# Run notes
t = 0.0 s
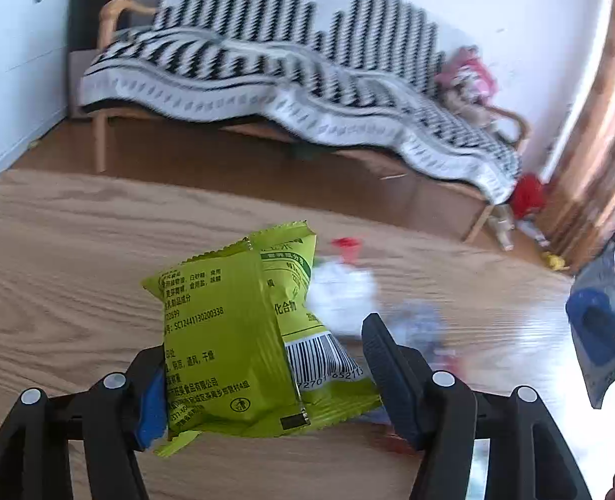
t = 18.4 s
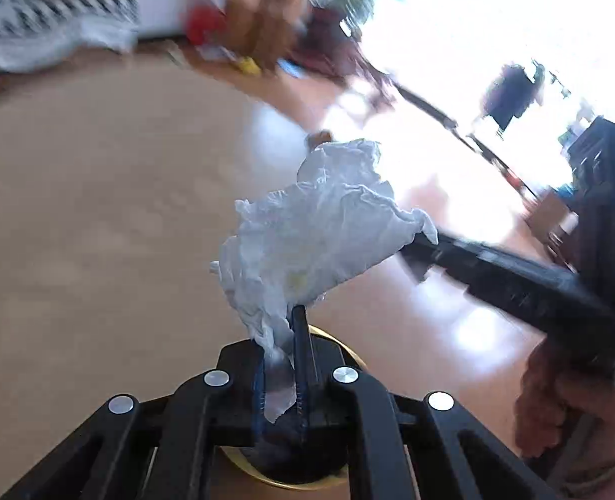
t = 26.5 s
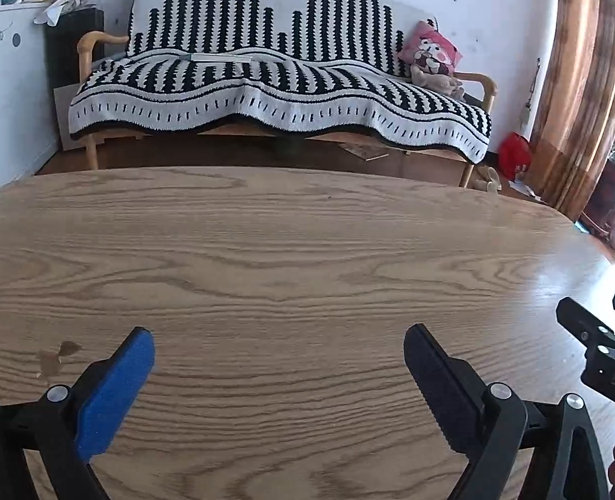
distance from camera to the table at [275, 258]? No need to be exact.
It's roughly 11 inches from the lens.
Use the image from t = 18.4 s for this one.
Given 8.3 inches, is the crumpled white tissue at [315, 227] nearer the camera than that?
yes
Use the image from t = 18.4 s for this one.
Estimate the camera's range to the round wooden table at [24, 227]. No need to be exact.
7 inches.
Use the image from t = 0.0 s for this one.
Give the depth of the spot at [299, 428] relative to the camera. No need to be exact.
The depth is 3 inches.
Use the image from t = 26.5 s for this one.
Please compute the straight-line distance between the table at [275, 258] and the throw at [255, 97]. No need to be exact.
My estimate is 31 inches.
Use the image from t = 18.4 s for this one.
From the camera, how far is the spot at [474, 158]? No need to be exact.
Depth: 107 inches.
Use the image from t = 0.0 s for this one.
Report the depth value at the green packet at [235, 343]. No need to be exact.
Looks like 3 inches.
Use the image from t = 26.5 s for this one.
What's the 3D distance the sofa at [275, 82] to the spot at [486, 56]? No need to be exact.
Straight line: 68 inches.
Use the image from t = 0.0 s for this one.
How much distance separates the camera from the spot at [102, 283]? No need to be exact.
Around 8 inches.
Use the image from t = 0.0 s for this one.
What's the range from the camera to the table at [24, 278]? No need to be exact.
I'd say 7 inches.
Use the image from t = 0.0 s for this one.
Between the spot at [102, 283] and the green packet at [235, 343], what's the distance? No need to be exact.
The distance is about 7 inches.
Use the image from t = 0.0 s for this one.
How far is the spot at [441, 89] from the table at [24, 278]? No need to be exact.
approx 65 inches
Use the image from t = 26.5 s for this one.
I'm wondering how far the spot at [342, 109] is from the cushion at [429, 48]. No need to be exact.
Straight line: 31 inches.
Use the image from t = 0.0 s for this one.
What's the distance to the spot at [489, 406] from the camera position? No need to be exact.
3 inches.
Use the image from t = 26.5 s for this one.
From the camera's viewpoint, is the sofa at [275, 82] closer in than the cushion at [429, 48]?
yes
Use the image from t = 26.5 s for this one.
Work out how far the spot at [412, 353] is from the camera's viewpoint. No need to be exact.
I'd say 4 inches.
